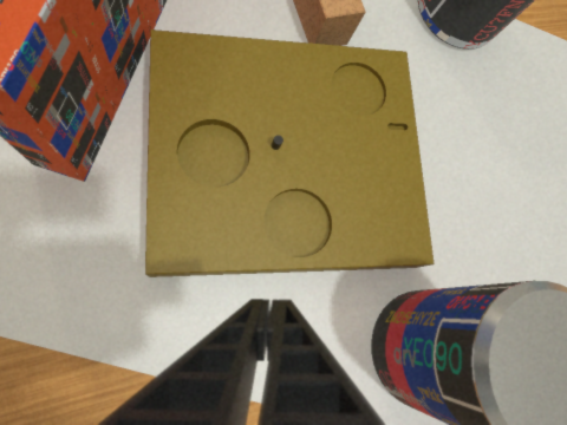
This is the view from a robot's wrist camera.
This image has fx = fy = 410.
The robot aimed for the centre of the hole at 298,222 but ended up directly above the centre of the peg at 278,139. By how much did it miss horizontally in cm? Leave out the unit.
5.1
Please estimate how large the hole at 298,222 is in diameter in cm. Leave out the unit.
4.3
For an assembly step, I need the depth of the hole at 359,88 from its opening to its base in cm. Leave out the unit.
0.4
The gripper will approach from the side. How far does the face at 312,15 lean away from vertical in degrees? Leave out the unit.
0
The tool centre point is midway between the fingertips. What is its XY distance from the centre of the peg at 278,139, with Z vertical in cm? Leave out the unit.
10.3
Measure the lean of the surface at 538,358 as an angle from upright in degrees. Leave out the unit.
90
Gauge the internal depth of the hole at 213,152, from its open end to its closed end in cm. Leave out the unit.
0.8
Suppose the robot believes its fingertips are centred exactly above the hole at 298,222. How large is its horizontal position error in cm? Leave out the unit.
6.3
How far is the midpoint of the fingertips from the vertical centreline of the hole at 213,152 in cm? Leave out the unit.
9.5
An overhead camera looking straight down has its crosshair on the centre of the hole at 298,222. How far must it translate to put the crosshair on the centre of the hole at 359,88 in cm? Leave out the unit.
10.4
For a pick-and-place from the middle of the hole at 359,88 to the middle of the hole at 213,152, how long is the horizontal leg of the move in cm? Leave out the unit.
10.9
